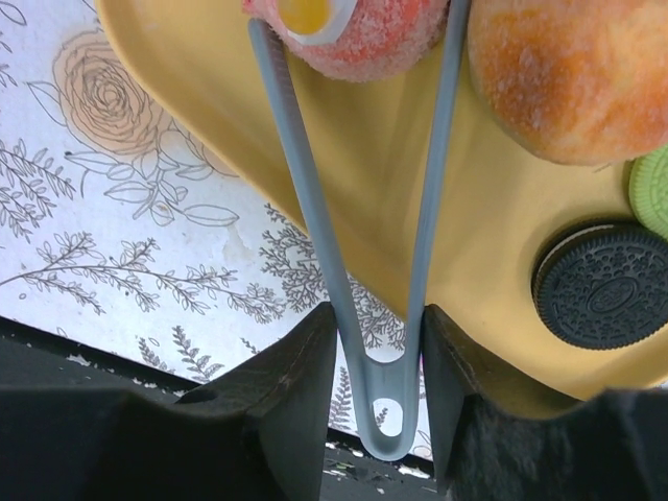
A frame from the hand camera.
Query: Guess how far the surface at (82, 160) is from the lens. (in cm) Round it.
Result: 17 cm.
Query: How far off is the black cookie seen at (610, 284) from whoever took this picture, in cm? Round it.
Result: 13 cm.
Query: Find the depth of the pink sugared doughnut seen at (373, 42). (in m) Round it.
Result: 0.10 m.
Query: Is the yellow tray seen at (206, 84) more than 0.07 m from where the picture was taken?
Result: Yep.
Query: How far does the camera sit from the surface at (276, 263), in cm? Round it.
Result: 17 cm.
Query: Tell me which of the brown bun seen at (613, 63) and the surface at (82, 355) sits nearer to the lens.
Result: The brown bun seen at (613, 63).
